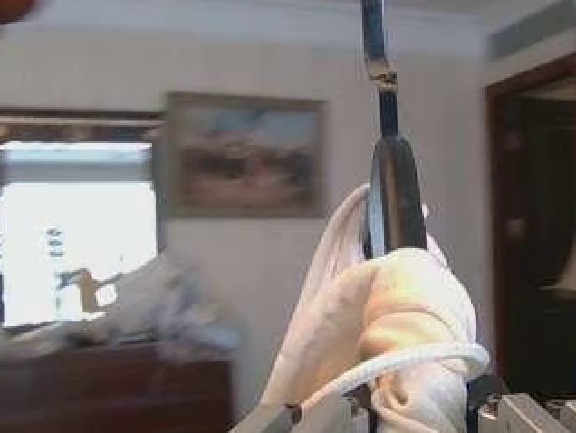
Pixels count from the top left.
Compute the depth of point (91, 129) in camera coordinates. Answer in m. Format: JSON -> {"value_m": 3.32}
Kindly provide the distance between point (223, 413) and point (163, 345). Answer in m. Format: JSON -> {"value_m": 0.38}
Would you say point (326, 64) or point (163, 345) is farther from the camera? Format: JSON -> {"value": "point (326, 64)"}
From where this photo was taken, how far away is point (211, 294)? Answer in m. Format: JSON -> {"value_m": 3.49}
